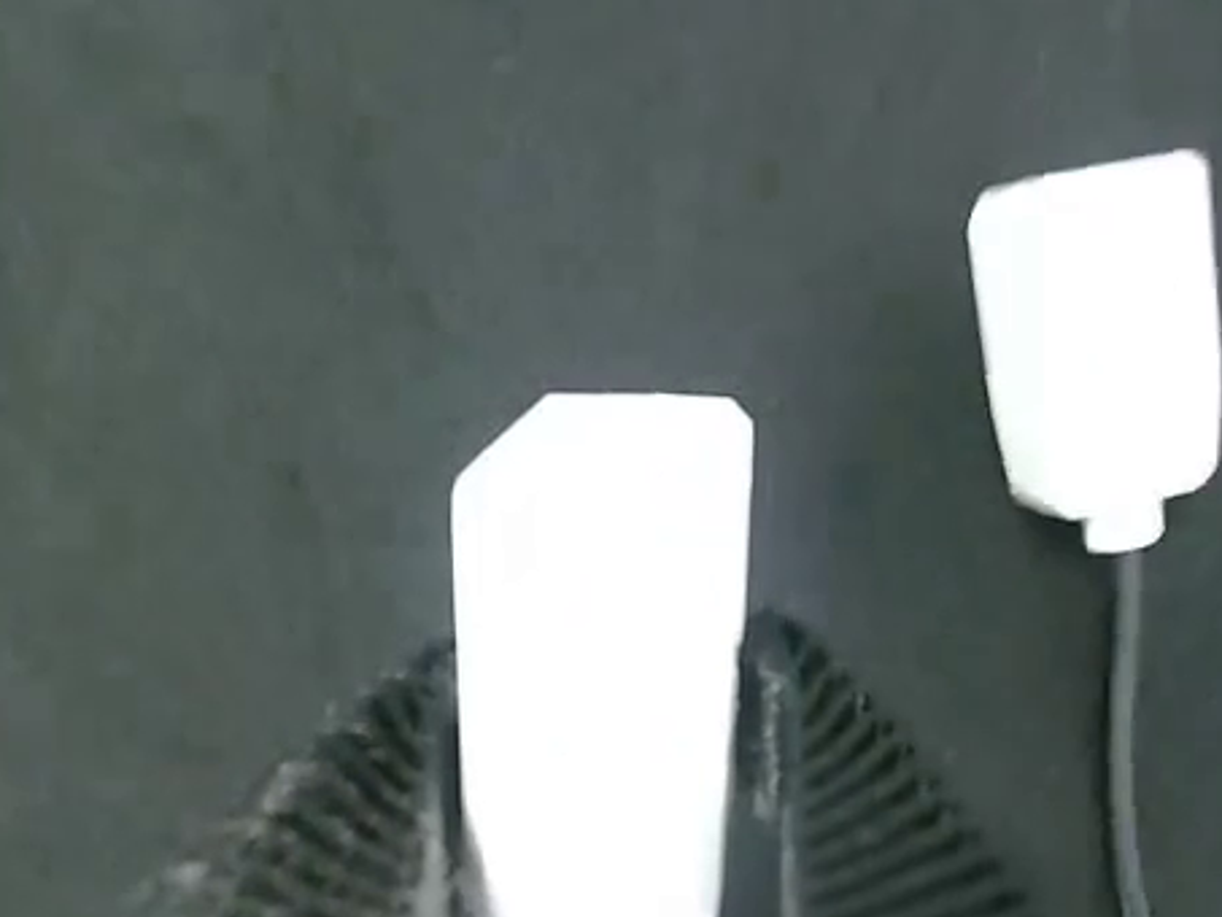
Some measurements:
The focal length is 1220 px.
Tapping the white connector block at pixel x=611, y=856 on its left side as the camera sees it: will that move the white connector block at pixel x=611, y=856 away from the white plug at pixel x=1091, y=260?
Answer: No.
If the white plug were dragged vertically to the bottom of the photo, would the bottom-left quarter contain it?
Answer: No.
With a dark bar growing down from the image's top, would the white connector block at pixel x=611, y=856 stay uncovered longer than the white plug?
Answer: Yes.
If the camera's view of one object were obstructed by the other after lining them up, which would be doing the obstructing, the white connector block at pixel x=611, y=856 or the white plug?
Answer: The white connector block.
Sliding a ruler held flat across the picture from its top edge downward, which of the white plug or the white connector block at pixel x=611, y=856 does the ruler reach first?
Answer: The white plug.
